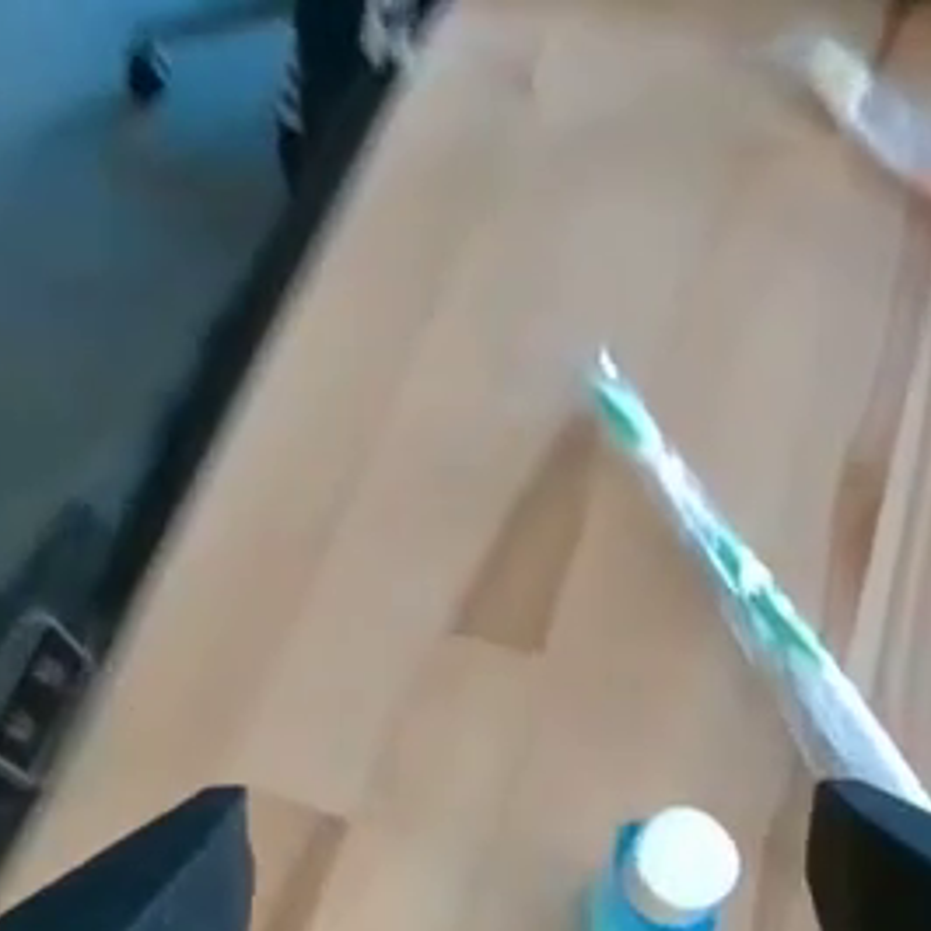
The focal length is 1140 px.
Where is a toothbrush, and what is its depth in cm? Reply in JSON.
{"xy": [845, 740], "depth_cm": 34.7}
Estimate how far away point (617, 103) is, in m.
0.47
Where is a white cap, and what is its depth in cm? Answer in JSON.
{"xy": [680, 876], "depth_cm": 24.8}
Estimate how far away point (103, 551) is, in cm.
38.3
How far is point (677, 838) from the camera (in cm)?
25.1
